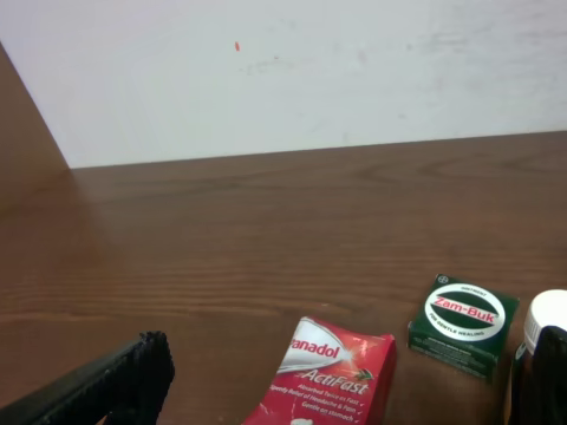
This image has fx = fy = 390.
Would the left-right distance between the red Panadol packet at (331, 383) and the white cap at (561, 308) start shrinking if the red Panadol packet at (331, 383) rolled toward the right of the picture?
yes

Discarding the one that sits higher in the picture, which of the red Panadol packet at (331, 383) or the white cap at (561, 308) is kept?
the red Panadol packet

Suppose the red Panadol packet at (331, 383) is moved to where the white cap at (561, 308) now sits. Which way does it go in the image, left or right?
right

